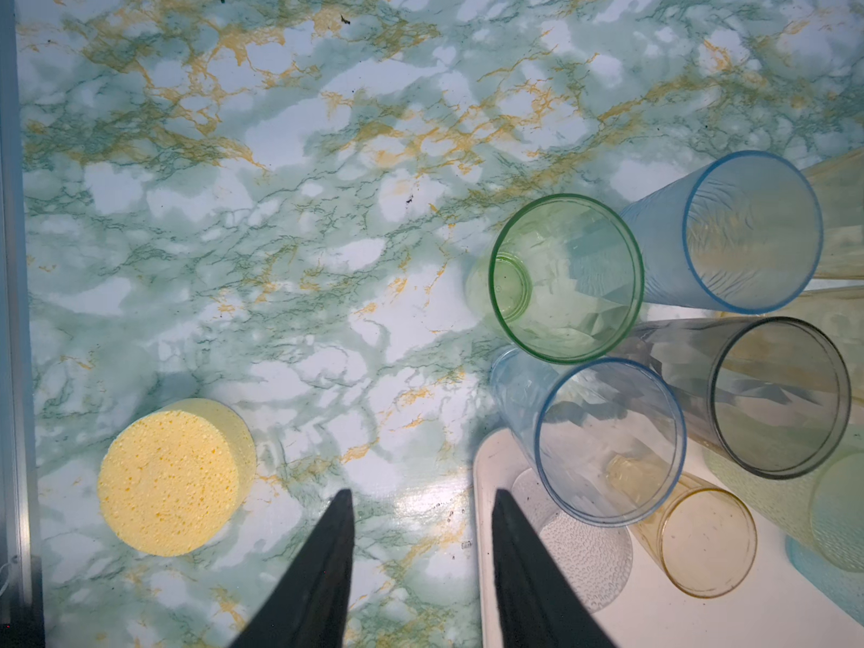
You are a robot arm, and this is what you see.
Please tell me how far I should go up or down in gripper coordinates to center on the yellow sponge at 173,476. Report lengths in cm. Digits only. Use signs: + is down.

14.6

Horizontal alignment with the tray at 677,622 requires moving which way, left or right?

right

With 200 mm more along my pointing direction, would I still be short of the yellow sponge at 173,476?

No

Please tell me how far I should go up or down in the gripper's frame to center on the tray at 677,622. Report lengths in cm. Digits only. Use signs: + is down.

31.5

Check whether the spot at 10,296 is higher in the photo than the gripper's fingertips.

Yes

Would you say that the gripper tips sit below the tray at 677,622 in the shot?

No

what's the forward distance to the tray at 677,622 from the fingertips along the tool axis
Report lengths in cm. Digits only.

11.2

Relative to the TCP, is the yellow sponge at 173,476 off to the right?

No

